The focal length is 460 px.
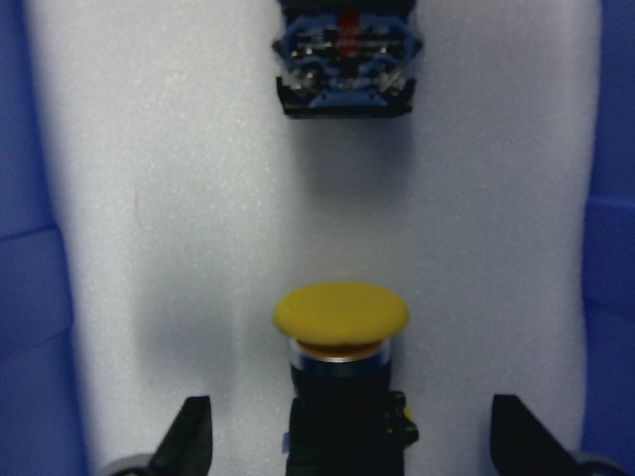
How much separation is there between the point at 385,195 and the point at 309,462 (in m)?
0.082

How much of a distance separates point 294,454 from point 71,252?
95 millimetres

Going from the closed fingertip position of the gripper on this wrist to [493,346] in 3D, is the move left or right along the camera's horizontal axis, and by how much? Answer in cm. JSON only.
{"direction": "right", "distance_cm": 4.6}

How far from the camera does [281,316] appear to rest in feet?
0.449

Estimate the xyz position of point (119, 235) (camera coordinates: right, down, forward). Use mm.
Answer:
(-65, -1, 149)

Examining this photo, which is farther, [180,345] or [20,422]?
[180,345]

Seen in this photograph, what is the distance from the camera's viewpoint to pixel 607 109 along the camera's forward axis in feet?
0.451

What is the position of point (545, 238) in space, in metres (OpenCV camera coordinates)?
(0.073, 0.000, 0.149)

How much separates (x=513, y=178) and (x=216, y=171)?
0.310 feet

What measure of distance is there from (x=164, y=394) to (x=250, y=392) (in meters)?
0.029

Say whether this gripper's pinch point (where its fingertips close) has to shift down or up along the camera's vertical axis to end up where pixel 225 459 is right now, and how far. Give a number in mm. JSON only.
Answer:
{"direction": "down", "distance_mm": 19}

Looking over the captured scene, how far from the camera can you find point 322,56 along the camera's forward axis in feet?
0.368

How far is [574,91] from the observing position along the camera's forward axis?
14.2 cm

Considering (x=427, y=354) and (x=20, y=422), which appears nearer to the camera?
(x=20, y=422)

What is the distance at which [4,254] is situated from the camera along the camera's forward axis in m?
0.124

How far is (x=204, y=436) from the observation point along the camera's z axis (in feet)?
0.427

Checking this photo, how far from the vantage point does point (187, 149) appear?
0.145 metres

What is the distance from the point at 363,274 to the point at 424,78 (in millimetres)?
64

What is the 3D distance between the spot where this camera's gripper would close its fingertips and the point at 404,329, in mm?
32

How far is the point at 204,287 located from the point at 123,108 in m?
0.062

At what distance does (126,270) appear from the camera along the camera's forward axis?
15.1 centimetres

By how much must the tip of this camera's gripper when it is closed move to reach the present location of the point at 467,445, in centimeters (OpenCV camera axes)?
(3.9, 1.5, 0.0)

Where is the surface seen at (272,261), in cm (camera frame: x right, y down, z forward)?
(-1.6, 0.7, 15.1)

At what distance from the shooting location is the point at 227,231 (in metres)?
0.149
